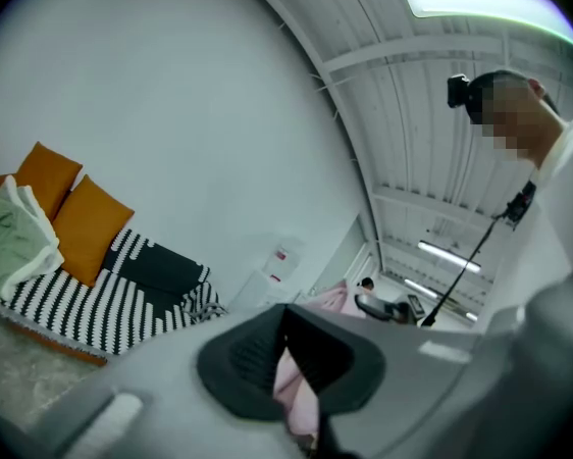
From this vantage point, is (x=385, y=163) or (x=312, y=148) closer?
(x=312, y=148)

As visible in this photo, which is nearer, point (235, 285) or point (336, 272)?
point (235, 285)

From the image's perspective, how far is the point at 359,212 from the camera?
311.5 cm

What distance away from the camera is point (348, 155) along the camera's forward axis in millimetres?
2280

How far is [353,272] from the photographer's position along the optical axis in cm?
419.2

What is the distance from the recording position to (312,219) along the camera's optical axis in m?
2.166

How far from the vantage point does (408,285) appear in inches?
181.77

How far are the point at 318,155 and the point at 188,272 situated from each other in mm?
2009

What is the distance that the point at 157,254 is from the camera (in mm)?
1007

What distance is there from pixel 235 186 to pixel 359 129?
1926 millimetres

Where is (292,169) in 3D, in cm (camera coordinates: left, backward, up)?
(-6.8, -168.9, 68.3)

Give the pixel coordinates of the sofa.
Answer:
(81, 302)

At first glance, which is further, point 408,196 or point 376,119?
point 408,196

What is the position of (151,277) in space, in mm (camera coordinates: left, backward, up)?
(1088, -955, -394)

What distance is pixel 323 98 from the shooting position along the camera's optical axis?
163.8cm

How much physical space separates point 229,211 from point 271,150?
2.464 ft

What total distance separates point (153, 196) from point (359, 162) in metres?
2.702

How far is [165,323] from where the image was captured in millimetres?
776
